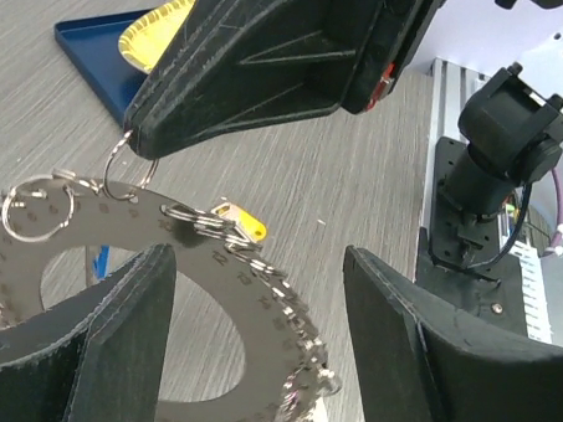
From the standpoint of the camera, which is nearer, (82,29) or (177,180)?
(177,180)

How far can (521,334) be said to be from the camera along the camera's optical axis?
16.98 inches

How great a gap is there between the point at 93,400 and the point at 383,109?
58.4 centimetres

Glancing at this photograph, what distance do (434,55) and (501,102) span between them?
0.352 m

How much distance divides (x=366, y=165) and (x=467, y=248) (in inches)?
5.40

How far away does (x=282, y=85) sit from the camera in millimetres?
170

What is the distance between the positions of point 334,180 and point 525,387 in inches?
18.16

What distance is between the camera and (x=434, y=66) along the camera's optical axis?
2.398ft

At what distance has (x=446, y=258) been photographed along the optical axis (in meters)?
0.461

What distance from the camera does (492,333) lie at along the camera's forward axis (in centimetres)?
8.2

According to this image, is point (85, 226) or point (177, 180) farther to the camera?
point (177, 180)

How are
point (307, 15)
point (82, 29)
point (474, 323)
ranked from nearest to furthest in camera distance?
point (474, 323)
point (307, 15)
point (82, 29)

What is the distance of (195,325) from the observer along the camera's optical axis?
364mm

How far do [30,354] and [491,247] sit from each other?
0.481 metres

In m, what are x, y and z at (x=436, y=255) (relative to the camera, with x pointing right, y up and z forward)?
(0.146, -0.041, 0.462)

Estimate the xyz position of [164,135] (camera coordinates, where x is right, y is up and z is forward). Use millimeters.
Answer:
(-33, 21, 137)

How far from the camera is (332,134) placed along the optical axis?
558mm

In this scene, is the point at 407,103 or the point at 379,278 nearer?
the point at 379,278

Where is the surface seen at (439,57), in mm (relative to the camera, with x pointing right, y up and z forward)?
(242, 236, 745)

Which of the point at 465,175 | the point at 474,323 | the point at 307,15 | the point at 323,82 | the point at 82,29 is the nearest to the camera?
the point at 474,323

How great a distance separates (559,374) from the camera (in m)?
0.047

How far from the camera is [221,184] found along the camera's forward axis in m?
0.465

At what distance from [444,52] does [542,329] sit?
457 millimetres
